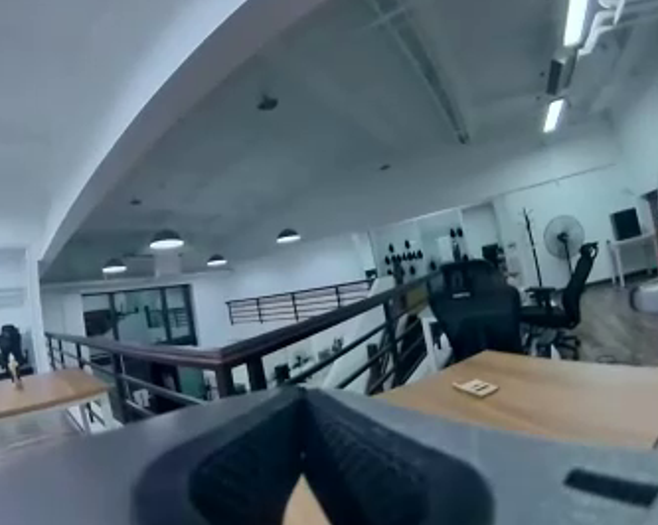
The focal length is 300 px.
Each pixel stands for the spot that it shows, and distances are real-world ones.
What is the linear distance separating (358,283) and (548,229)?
371.4 cm

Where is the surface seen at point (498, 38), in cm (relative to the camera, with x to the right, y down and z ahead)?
(204.7, -257.8, 271.8)

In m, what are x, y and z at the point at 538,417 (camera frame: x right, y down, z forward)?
(0.529, 0.396, 0.636)

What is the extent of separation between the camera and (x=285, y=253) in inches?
239.57

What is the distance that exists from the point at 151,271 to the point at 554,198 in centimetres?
786.5

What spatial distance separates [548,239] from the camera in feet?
16.024

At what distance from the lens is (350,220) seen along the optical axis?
588.0cm

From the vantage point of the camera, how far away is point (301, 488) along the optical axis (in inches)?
22.71

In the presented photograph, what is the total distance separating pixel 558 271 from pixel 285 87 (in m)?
5.546

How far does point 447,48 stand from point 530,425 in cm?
372.2

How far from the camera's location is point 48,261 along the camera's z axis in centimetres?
338.1

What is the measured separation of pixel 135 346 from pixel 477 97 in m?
5.201

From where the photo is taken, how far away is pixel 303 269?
599.9 centimetres

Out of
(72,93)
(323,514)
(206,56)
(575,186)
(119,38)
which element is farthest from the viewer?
(575,186)

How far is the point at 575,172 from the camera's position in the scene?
4.572 m

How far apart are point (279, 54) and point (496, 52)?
2.689 metres

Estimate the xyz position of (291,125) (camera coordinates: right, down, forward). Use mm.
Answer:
(-527, -1980, 3998)

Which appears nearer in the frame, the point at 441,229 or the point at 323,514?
the point at 323,514

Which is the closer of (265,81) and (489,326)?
(489,326)

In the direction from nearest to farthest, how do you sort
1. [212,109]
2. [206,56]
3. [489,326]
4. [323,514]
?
[323,514]
[206,56]
[489,326]
[212,109]

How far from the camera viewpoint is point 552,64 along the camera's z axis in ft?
7.808

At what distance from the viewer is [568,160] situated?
4.615 meters
